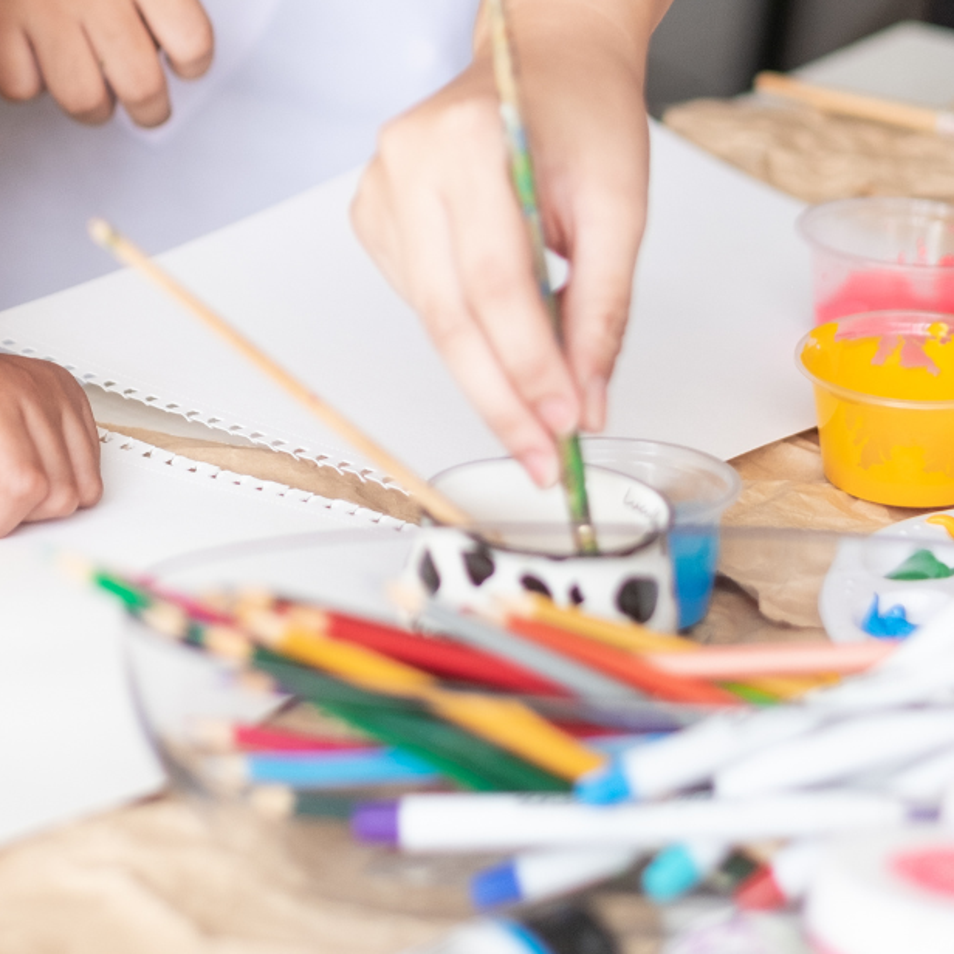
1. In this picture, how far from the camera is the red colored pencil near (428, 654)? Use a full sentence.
Relative to the camera, the red colored pencil near (428, 654) sits at a depth of 60.4 centimeters.
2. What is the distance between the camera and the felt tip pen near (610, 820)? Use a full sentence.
Relative to the camera, the felt tip pen near (610, 820) sits at a depth of 55.6 centimeters.
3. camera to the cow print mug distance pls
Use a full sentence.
The image puts the cow print mug at a depth of 68.4 centimeters.
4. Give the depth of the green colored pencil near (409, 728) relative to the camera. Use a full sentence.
The green colored pencil near (409, 728) lies at roughly 57.6 centimeters from the camera.
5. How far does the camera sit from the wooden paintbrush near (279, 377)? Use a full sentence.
The distance between the lens and the wooden paintbrush near (279, 377) is 72.0 centimeters.
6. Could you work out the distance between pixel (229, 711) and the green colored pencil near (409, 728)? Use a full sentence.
The green colored pencil near (409, 728) lies at a distance from pixel (229, 711) of about 5.5 centimeters.
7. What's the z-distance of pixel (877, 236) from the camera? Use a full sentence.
Pixel (877, 236) is at a depth of 102.8 centimeters.
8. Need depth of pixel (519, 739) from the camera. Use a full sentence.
Relative to the camera, pixel (519, 739) sits at a depth of 57.5 centimeters.
